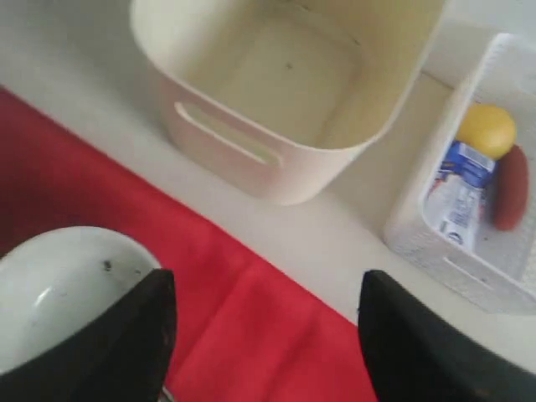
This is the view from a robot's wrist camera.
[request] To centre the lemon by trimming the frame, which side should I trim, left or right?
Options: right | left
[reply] left
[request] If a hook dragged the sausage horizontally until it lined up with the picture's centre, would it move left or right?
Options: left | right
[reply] left
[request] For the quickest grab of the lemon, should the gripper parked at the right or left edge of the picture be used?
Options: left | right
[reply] right
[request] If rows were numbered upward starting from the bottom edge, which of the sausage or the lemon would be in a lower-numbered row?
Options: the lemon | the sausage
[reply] the sausage
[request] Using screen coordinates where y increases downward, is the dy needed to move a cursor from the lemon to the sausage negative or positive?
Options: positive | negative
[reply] positive
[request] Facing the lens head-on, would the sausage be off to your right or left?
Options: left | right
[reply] left
